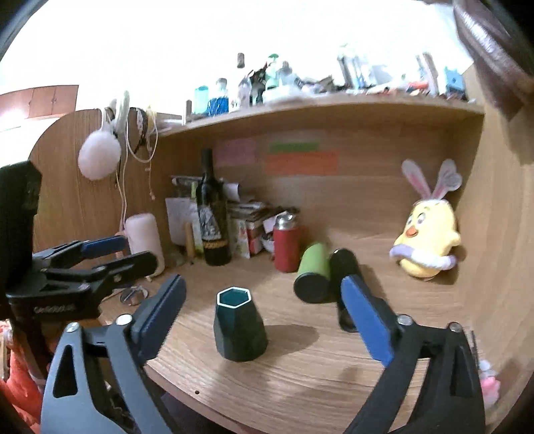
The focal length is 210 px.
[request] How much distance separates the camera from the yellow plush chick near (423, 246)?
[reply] The depth is 12.5 inches.
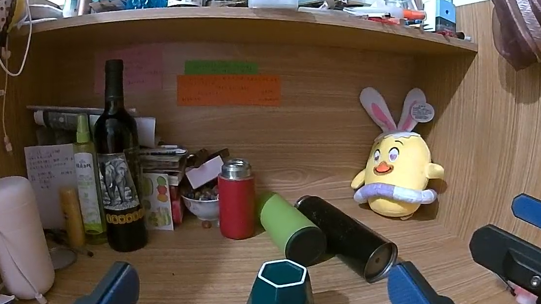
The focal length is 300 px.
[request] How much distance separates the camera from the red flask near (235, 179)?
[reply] The depth is 18.6 inches.
